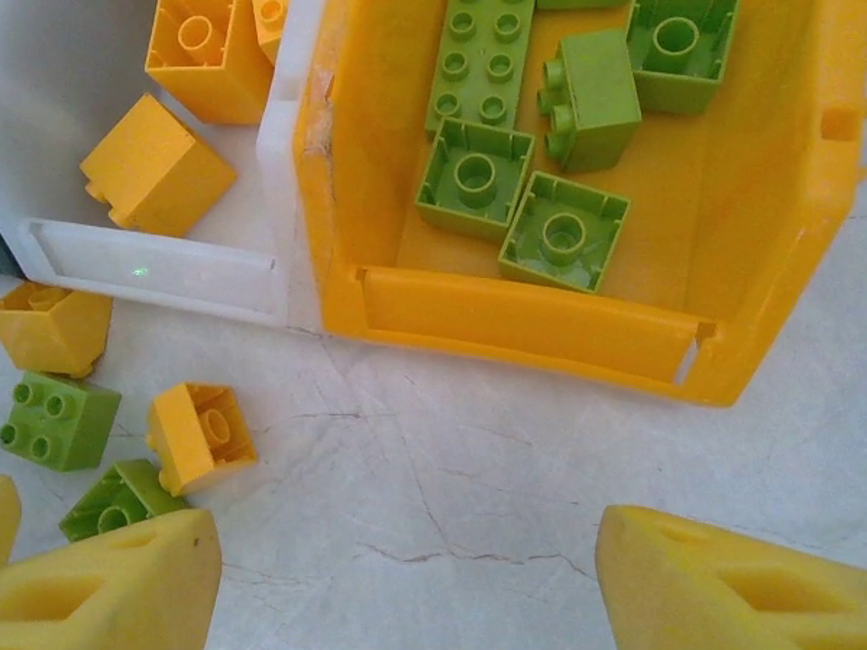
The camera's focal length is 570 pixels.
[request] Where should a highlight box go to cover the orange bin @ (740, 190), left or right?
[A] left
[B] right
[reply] B
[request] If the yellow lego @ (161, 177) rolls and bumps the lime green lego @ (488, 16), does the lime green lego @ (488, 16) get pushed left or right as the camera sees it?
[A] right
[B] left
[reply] A
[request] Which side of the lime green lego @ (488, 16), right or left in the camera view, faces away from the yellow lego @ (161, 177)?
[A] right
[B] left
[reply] A
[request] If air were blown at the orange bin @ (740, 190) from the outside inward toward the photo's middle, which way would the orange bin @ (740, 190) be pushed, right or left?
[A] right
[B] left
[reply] B
